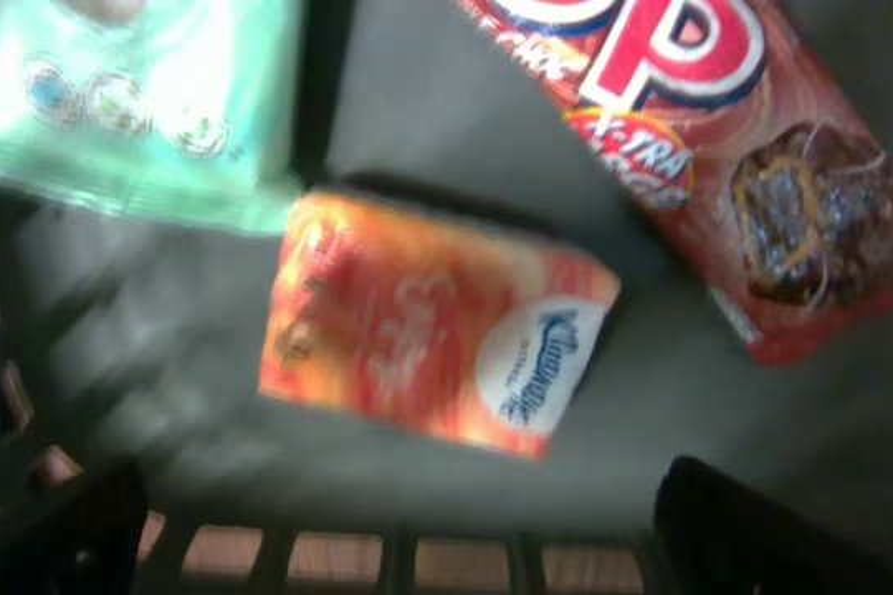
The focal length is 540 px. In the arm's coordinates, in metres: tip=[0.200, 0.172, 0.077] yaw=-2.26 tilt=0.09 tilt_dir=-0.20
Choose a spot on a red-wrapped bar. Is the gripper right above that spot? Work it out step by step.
Red-wrapped bar: at (688, 85)
Spot straight below the gripper: (398, 393)
Error right in the image ≈ 0.056 m
Error up in the image ≈ 0.068 m
Image right, in the arm's axes = (cos(yaw), sin(yaw)) = (cos(-2.26), sin(-2.26)) = (-0.636, -0.772)
Image up, in the arm's axes = (-sin(yaw), cos(yaw)) = (0.772, -0.636)
Move = error right × image right + error up × image up = 0.056 × (-0.636, -0.772) + 0.068 × (0.772, -0.636) = (0.017, -0.086) m
Target = tip + move = (0.200, 0.172) + (0.017, -0.086) = (0.217, 0.086) m
Length of the move = √(0.017² + (-0.086)²) = 0.088 m
Lined up (within 0.02 m)? 0.088 ≥ 0.02, so no
